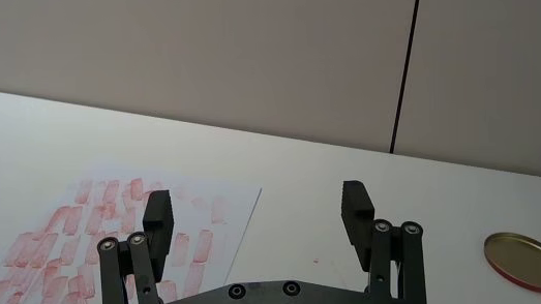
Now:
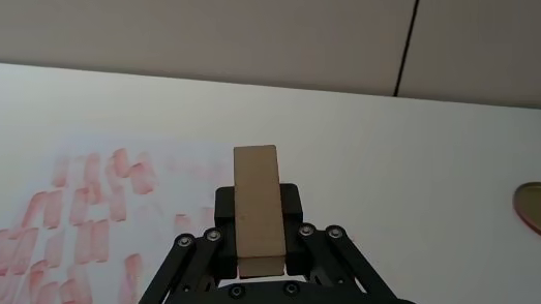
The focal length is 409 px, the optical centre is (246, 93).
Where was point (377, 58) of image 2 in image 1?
[371, 117]
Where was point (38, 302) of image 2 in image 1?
[49, 290]
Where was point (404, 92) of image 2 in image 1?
[399, 149]
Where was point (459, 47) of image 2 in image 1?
[445, 109]
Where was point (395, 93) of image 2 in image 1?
[391, 150]
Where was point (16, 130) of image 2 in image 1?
[52, 157]
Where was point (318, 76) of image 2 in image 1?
[318, 131]
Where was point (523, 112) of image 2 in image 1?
[511, 174]
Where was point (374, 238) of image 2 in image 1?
[350, 268]
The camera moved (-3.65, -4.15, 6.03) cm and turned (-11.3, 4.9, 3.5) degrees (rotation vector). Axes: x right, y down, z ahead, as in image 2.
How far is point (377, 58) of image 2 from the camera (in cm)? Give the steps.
Same point in image 1: (371, 117)
Lens distortion: small
Corrected for the turn = (371, 117) rotated by (11.3, -4.9, -3.5) degrees = (333, 30)
Disparity in x = 333 - 377 = -44 px
Pixels from centre = 333 - 246 = 87 px
Depth = (focal length * move right - pixels from centre * move ahead) / disparity = (409 * (-3.65) - 87 * 6.03) / (-44) = (-1492.85 - 524.61) / (-44) = -2017.46 / (-44) = 45.9 cm
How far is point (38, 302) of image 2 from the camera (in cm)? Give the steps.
Same point in image 1: (49, 290)
Lens distortion: small
Corrected for the turn = (49, 290) rotated by (11.3, -4.9, -3.5) degrees = (31, 216)
Disparity in y = 216 - 302 = -86 px
Pixels from centre = 216 - 93 = 123 px
Depth = (focal length * move down - pixels from centre * move ahead) / disparity = (409 * (-4.15) - 123 * 6.03) / (-86) = (-1697.35 - 741.69) / (-86) = -2439.04 / (-86) = 28.4 cm
